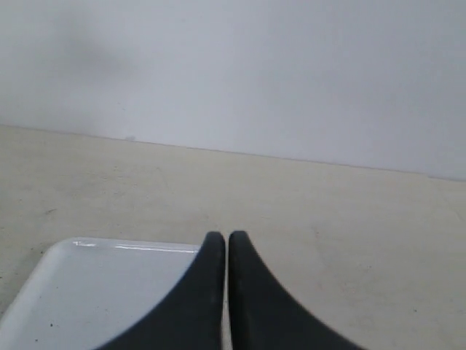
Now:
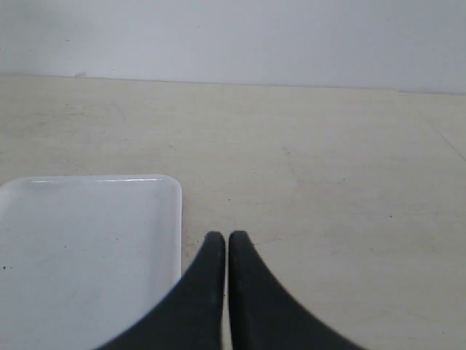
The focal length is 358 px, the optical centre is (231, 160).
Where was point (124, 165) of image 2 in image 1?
[163, 232]
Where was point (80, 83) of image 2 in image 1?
[128, 146]
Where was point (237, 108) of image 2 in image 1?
[270, 181]
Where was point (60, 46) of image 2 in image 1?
[115, 113]
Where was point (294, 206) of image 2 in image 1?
[321, 291]
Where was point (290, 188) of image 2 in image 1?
[317, 271]
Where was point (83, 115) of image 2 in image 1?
[129, 178]
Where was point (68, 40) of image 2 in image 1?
[123, 108]
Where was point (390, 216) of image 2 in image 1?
[416, 312]
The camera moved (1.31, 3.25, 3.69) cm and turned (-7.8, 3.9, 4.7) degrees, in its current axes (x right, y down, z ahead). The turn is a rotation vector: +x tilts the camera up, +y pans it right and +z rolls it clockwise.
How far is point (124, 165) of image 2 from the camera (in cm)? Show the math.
Same point in image 1: (163, 232)
Lens distortion: small
Without the rotation = (163, 232) rotated by (7.8, -3.9, -4.7) degrees = (143, 189)
Disparity in y = 189 - 165 = 24 px
Pixels from centre = 189 - 160 = 29 px
Depth = (focal length * move down - pixels from centre * move ahead) / disparity = (358 * 3.25 - 29 * 3.69) / 24 = (1163.5 - 107.01) / 24 = 1056.49 / 24 = 44.0 cm
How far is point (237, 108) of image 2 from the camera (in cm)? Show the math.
Same point in image 1: (270, 181)
Lens distortion: small
Without the rotation = (270, 181) rotated by (7.8, -3.9, -4.7) degrees = (245, 130)
Disparity in y = 130 - 108 = 22 px
Pixels from centre = 130 - 160 = -30 px
Depth = (focal length * move down - pixels from centre * move ahead) / disparity = (358 * 3.25 - (-30) * 3.69) / 22 = (1163.5 - (-110.7)) / 22 = 1274.2 / 22 = 57.9 cm
